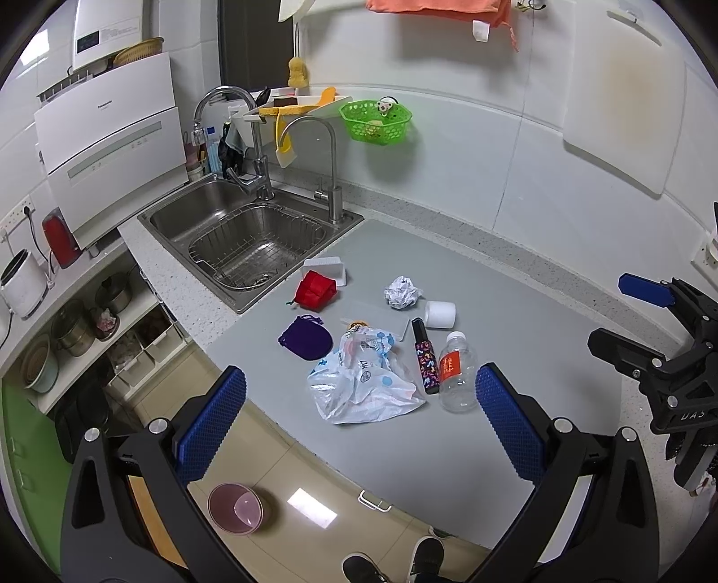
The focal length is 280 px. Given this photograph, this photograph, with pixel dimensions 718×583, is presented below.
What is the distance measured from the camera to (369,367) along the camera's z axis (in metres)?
0.347

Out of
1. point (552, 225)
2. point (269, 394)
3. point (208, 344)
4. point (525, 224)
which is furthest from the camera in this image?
point (525, 224)

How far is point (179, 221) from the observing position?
0.893 m

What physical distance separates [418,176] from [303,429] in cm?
56.4

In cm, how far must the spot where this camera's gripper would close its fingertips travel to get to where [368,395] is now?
23.2

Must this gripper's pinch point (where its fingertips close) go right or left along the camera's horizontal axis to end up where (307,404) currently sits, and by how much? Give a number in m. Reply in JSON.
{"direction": "left", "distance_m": 0.071}

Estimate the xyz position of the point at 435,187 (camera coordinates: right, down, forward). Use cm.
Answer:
(17.5, -23.8, 58.6)

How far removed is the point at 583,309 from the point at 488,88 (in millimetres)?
513

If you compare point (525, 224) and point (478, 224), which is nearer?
point (525, 224)

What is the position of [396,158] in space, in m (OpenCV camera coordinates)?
(0.088, -0.313, 0.600)

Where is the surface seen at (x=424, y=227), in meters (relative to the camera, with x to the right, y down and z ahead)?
(0.161, -0.157, 0.658)

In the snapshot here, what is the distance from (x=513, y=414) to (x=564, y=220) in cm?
54.5

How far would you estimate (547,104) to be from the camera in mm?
325

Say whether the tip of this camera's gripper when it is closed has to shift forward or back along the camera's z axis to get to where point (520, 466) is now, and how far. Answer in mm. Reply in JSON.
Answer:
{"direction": "back", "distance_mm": 64}

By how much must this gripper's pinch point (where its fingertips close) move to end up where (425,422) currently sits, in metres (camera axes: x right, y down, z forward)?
(0.090, 0.143, 0.207)

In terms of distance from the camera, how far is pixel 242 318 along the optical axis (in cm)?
45.9

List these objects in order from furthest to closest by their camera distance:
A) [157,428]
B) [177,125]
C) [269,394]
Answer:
[177,125]
[269,394]
[157,428]

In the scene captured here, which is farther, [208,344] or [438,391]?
[208,344]

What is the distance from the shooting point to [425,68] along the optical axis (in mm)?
417

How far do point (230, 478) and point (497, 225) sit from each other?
51.44 inches

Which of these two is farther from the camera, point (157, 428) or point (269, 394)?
point (269, 394)

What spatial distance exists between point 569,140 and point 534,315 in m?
0.350

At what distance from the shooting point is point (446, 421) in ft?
1.106

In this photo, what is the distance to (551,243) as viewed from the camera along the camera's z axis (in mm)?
483

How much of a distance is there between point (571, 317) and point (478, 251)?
0.882ft

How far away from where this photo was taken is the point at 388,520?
0.786 metres

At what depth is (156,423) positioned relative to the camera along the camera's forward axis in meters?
0.063
